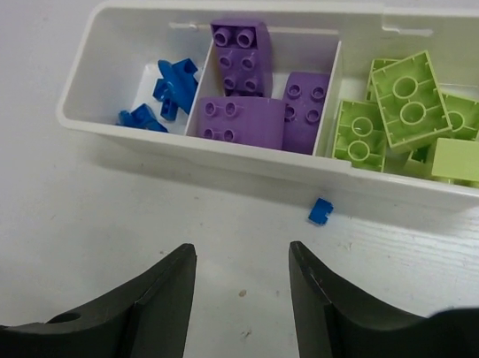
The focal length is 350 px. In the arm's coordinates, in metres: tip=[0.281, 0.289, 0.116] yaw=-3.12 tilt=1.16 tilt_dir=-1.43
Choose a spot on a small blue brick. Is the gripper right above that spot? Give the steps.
Small blue brick: at (320, 213)
Going straight down, the gripper lands at: (284, 268)
Gap right in the image: about 0.026 m
Gap up in the image: about 0.034 m
Image right, in the arm's axes = (cos(yaw), sin(yaw)) = (cos(-3.12), sin(-3.12)) = (-1.000, -0.022)
Image up, in the arm's axes = (-sin(yaw), cos(yaw)) = (0.022, -1.000)
Move = gap right * image right + gap up * image up = 0.026 * (-1.000, -0.022) + 0.034 * (0.022, -1.000) = (-0.025, -0.035) m
Goal = tip + move = (0.281, 0.289) + (-0.025, -0.035) = (0.256, 0.254) m
Distance to move = sqrt((-0.025)^2 + (-0.035)^2) = 0.043 m
Lined up (within 0.02 m)? 0.043 >= 0.02, so no
